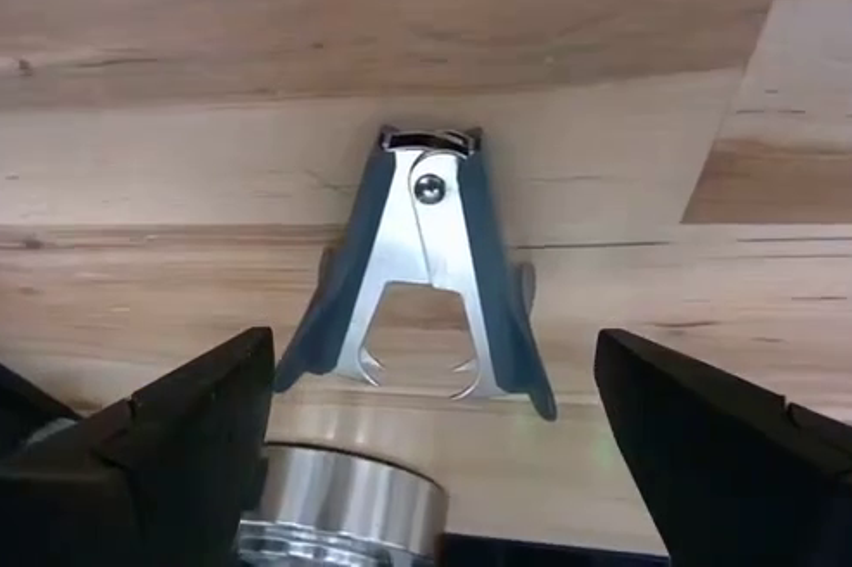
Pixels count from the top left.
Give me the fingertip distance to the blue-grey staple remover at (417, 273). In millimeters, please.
22 millimeters.
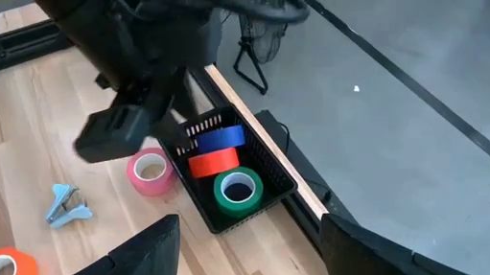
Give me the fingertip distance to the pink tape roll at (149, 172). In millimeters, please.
341 millimeters.
